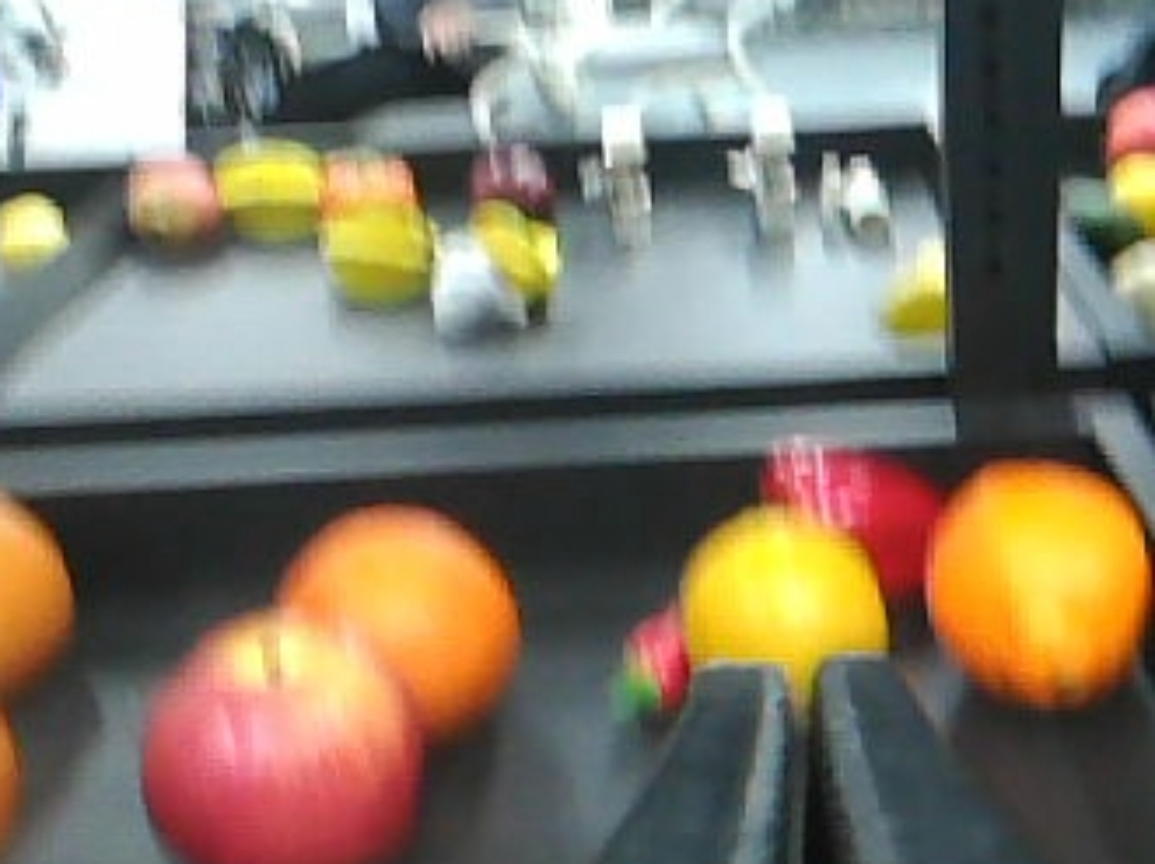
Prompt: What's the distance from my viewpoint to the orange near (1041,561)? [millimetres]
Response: 710

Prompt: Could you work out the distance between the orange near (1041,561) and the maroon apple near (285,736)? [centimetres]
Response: 30.2

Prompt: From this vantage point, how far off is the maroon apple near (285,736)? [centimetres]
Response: 59.5

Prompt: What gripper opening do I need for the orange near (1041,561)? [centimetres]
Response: 9.2

